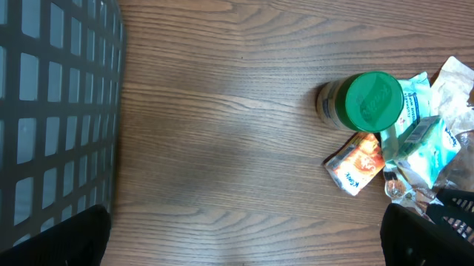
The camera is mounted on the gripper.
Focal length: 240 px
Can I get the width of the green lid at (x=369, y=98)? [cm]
6.9 cm
